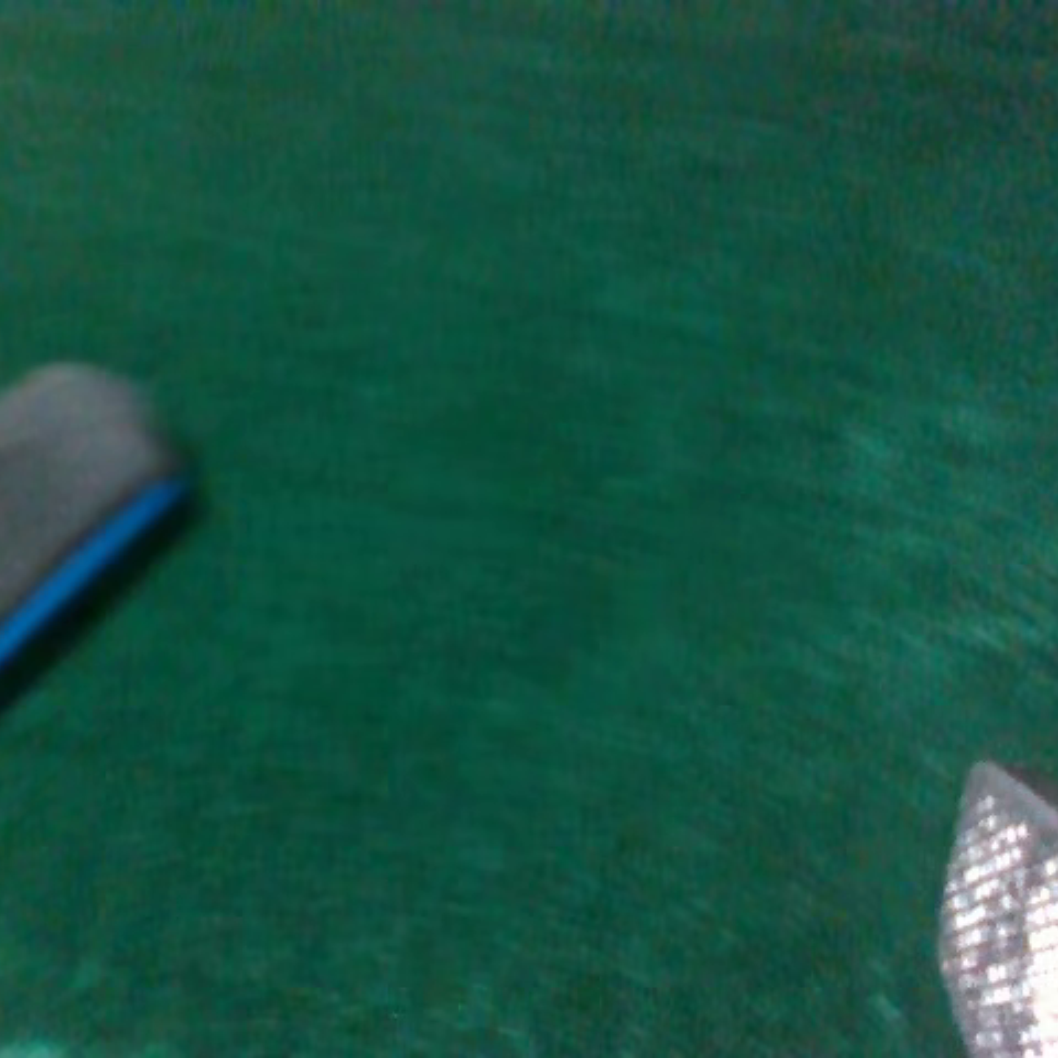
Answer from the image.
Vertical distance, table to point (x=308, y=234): 0.0 cm
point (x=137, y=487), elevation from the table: 1.8 cm
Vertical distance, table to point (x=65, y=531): 2.4 cm
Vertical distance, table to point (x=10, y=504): 2.6 cm
